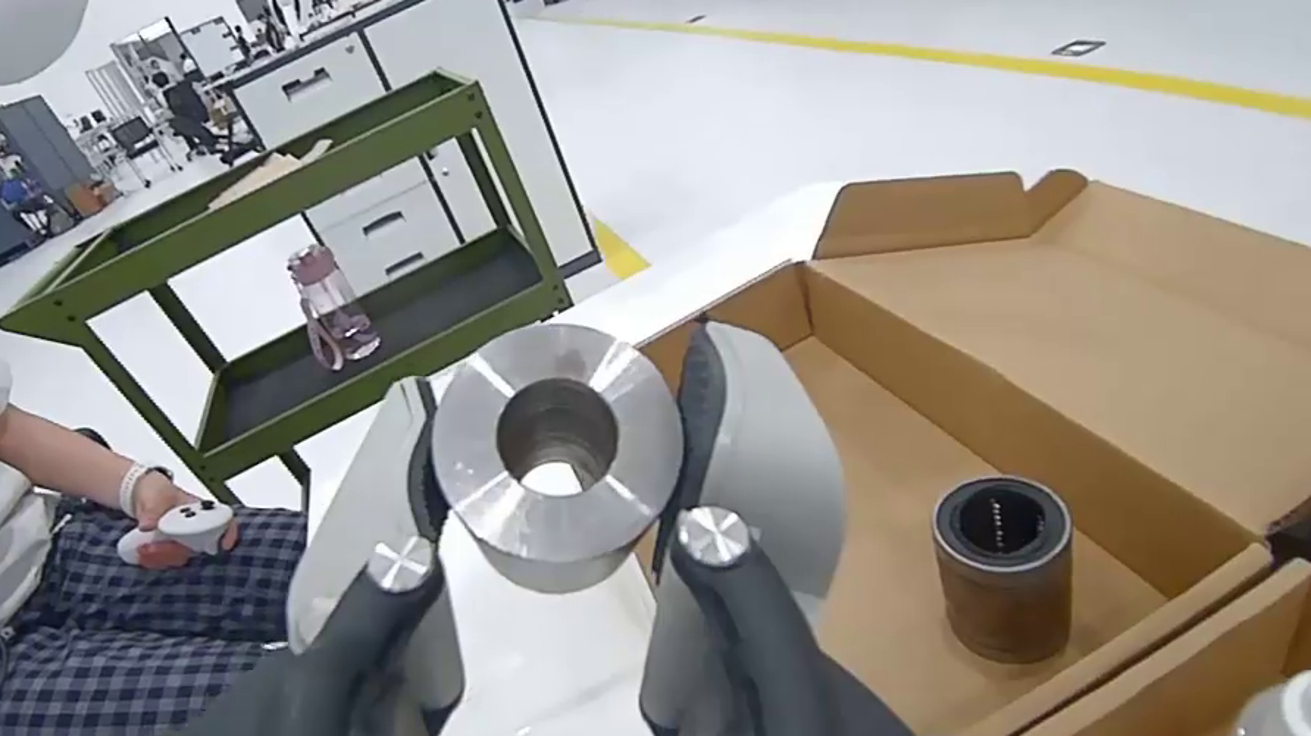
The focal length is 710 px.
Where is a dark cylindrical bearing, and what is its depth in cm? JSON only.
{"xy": [1000, 532], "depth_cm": 30.4}
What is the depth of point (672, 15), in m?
4.546
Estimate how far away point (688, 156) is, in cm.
257.7
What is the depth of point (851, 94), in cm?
246.1
